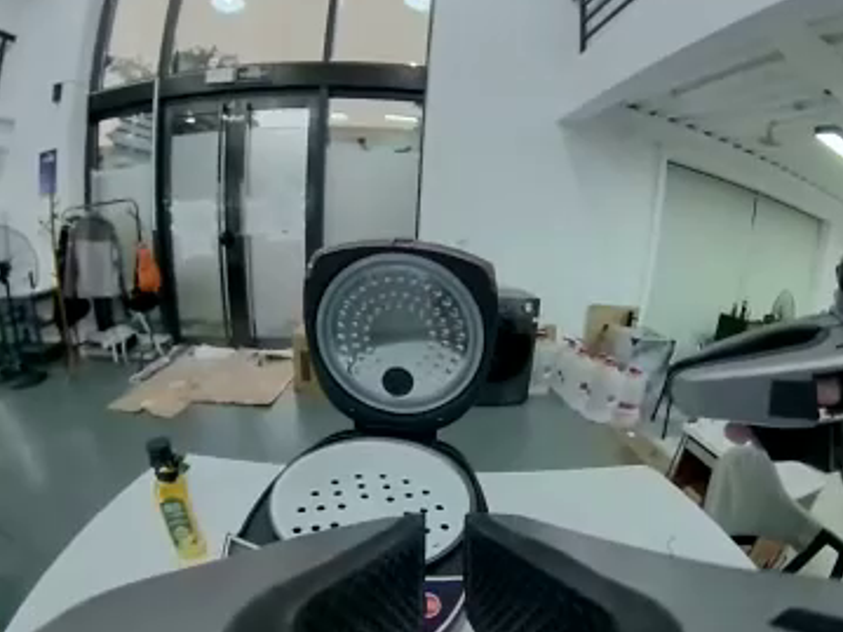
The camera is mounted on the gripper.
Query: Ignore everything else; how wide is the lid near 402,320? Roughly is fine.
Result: 10 in
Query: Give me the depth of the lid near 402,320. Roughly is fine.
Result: 19 in
